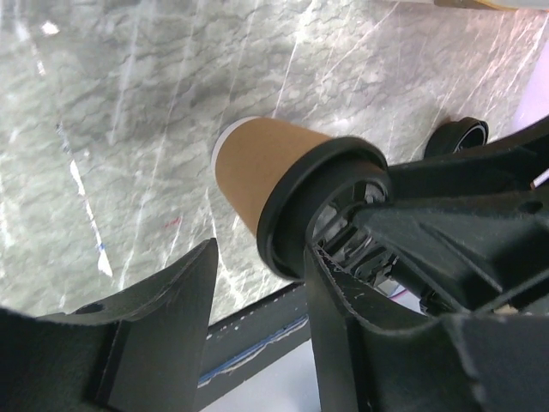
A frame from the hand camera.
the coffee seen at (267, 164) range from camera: 18 centimetres
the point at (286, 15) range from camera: 21 centimetres
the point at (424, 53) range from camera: 31 centimetres
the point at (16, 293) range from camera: 20 centimetres
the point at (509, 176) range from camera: 18 centimetres
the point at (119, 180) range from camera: 20 centimetres
